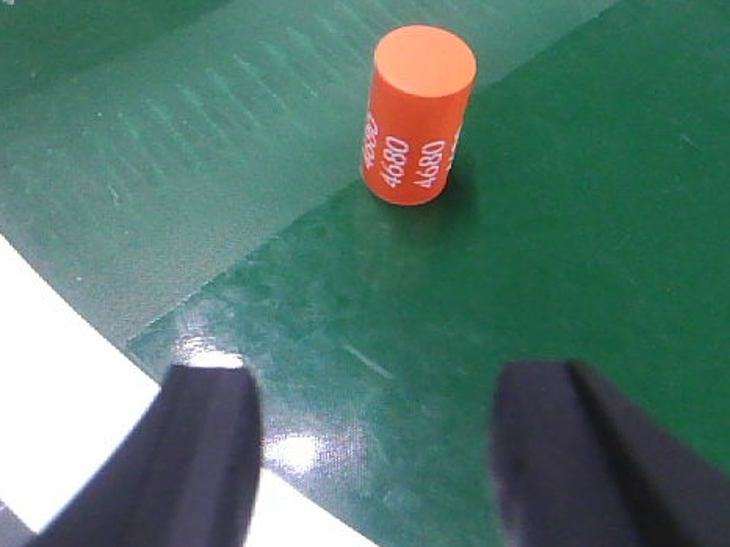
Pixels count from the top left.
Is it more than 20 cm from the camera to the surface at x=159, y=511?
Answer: no
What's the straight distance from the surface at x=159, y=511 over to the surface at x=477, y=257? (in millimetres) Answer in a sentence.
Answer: The straight-line distance between the surface at x=159, y=511 and the surface at x=477, y=257 is 293 mm.
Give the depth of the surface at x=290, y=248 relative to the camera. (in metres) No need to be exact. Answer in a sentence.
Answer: The z-distance from the camera to the surface at x=290, y=248 is 0.36 m.
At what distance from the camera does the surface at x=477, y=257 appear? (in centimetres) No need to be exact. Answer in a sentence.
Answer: The surface at x=477, y=257 lies at roughly 36 cm from the camera.
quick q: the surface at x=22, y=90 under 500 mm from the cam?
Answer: yes
